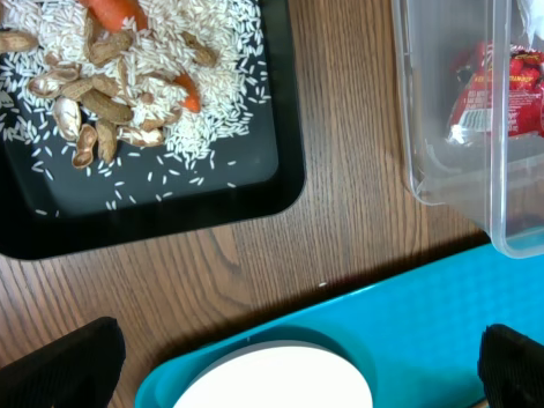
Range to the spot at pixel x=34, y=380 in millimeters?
69 mm
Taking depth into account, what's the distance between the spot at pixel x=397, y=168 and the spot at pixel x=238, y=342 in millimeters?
191 mm
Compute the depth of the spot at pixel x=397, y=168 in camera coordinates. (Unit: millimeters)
288 mm
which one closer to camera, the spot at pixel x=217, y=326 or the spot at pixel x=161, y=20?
the spot at pixel x=161, y=20
